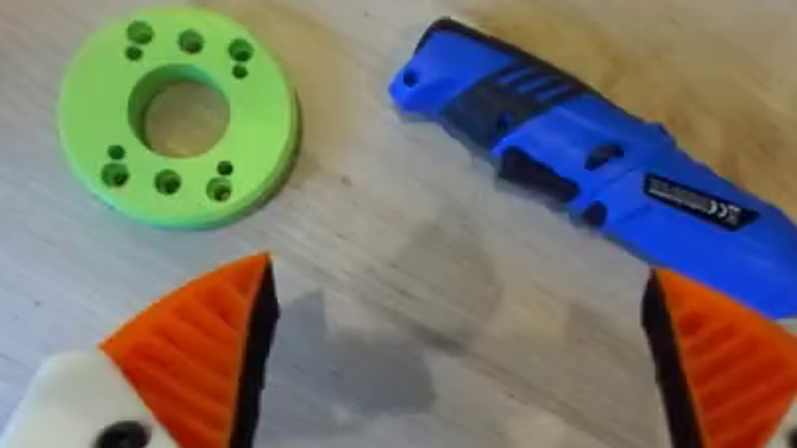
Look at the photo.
* **camera-to-green disc at (172, 46) distance (millimetres):** 285
* **the green disc at (172, 46)_width (millimetres):** 90
* **the screwdriver at (579, 152) range from camera (millimetres):** 288
